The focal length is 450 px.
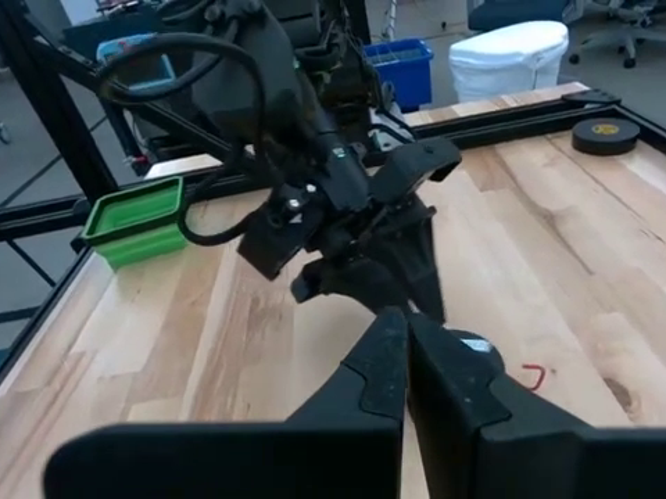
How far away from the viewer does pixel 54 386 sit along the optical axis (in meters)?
0.408

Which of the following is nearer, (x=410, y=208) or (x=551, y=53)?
(x=410, y=208)

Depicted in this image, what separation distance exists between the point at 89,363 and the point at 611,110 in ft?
2.285

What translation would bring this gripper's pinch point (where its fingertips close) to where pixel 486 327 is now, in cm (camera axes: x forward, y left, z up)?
(24.7, -10.6, -4.4)

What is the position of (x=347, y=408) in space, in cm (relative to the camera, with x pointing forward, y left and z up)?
(6.1, -0.2, -2.1)

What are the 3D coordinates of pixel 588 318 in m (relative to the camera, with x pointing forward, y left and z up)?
(0.339, -0.202, -0.054)

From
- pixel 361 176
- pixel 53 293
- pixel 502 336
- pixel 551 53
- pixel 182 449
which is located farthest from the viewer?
pixel 551 53

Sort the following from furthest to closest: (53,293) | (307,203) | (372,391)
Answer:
(53,293)
(307,203)
(372,391)

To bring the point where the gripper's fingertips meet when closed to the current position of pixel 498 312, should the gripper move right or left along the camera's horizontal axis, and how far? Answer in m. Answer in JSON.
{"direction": "right", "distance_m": 0.120}

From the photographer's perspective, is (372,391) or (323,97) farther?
(323,97)

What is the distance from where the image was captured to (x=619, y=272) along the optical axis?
0.372 metres

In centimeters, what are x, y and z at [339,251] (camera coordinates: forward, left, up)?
(31.3, -0.5, -0.1)

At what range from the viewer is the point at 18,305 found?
2.000 meters

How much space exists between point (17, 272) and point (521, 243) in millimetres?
2489

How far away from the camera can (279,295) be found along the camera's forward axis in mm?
444

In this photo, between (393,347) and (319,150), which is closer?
(393,347)

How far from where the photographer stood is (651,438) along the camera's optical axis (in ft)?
0.111

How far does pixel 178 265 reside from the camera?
52.8 centimetres

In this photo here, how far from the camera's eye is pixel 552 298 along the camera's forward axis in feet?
1.193

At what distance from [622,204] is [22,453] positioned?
581 mm

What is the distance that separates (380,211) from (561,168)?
0.355m

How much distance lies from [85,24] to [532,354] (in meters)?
2.551

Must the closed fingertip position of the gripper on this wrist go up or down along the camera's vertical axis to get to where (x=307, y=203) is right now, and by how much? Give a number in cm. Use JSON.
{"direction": "up", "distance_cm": 4.8}

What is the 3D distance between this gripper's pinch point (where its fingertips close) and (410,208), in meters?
0.196

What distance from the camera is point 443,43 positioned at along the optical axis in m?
3.801

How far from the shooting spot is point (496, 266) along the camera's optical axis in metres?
0.411

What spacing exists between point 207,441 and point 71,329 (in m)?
0.510
